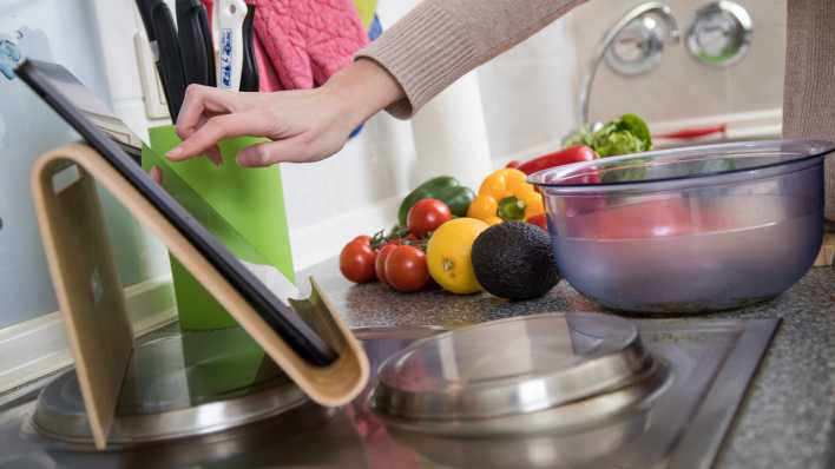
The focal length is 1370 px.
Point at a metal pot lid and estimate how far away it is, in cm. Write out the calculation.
Position in the image: (511, 367)
Endpoints: (374, 390), (643, 348)
Size in pixels = sqrt((643 - 374)^2 + (390 - 348)^2) = 272 px
Actual size ≈ 18.1 cm
Depth = focal length * actual size / size in pixels = 1370 * 18.1 / 272 = 91.2 cm
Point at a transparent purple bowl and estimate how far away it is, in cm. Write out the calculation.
Position in the image: (689, 223)
Endpoints: (552, 237), (821, 211)
Size in pixels = sqrt((821 - 552)^2 + (237 - 211)^2) = 270 px
Actual size ≈ 21.1 cm
Depth = focal length * actual size / size in pixels = 1370 * 21.1 / 270 = 107.1 cm
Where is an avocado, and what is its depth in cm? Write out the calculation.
Position in the image: (514, 261)
Endpoints: (473, 243), (558, 279)
Size in pixels = sqrt((558 - 473)^2 + (279 - 243)^2) = 92 px
Actual size ≈ 8.2 cm
Depth = focal length * actual size / size in pixels = 1370 * 8.2 / 92 = 122.1 cm
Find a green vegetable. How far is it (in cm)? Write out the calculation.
Position in the image: (616, 137)
Endpoints: (565, 143), (650, 134)
Size in pixels = sqrt((650 - 565)^2 + (143 - 134)^2) = 85 px
Actual size ≈ 13.0 cm
Depth = focal length * actual size / size in pixels = 1370 * 13.0 / 85 = 209.5 cm
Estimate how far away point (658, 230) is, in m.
1.063
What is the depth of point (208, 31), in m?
1.250
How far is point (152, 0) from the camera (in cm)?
122.9
